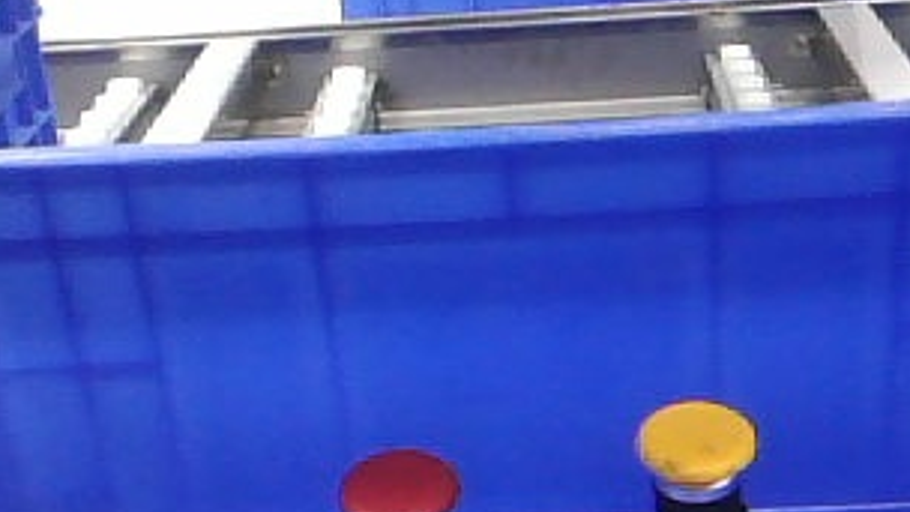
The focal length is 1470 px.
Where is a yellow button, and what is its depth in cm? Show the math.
Position in the image: (695, 444)
Edges: (639, 444), (755, 444)
Apparent size = 755 - 639 = 116 px
Physical size: about 3.7 cm
Depth = focal length * physical size / apparent size = 1470 * 3.7 / 116 = 46.9 cm
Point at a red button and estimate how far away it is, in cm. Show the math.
Position in the image: (396, 492)
Edges: (342, 492), (459, 492)
Apparent size = 459 - 342 = 117 px
Physical size: about 3.7 cm
Depth = focal length * physical size / apparent size = 1470 * 3.7 / 117 = 46.5 cm
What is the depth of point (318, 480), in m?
0.563
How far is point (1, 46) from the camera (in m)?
0.738
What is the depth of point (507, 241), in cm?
51.6
